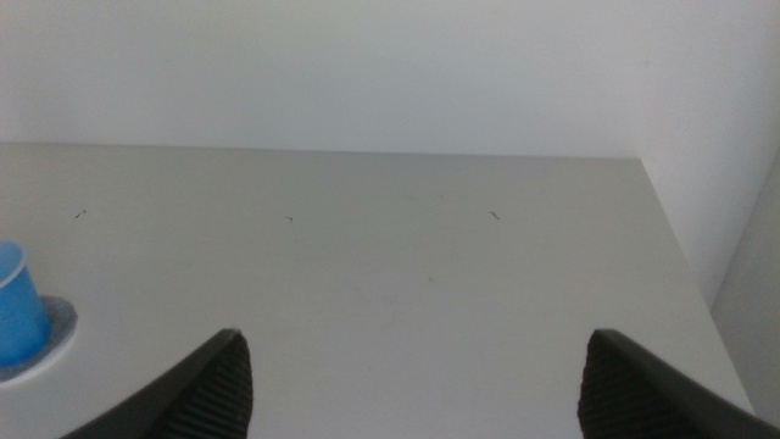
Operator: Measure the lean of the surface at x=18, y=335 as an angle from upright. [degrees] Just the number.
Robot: 2
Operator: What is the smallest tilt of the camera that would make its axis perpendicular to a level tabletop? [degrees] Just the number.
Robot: 54
